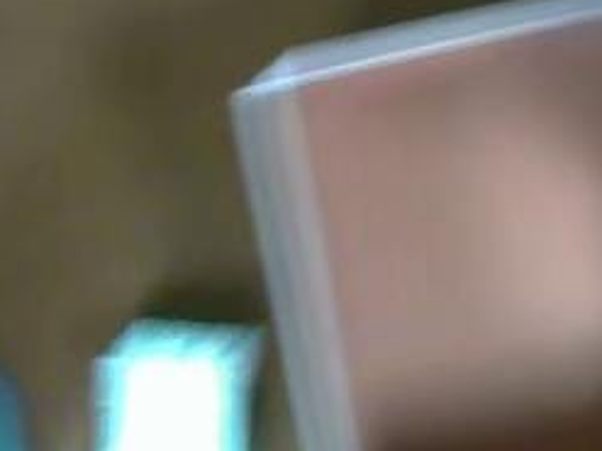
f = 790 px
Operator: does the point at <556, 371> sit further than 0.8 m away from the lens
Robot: no
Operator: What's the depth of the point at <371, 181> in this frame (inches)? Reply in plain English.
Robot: The point at <371, 181> is at a depth of 13.2 in.
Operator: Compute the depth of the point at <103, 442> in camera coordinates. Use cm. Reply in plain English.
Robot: Seen from the camera, the point at <103, 442> lies at a depth of 36.5 cm.
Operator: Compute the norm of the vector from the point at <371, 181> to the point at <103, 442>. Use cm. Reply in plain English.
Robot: Measured point to point, the point at <371, 181> and the point at <103, 442> are 17.1 cm apart.
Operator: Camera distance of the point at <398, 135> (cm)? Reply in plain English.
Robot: The point at <398, 135> is at a depth of 33.3 cm.
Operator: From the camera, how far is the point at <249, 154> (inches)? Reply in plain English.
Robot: In camera coordinates, the point at <249, 154> has a depth of 13.7 in.
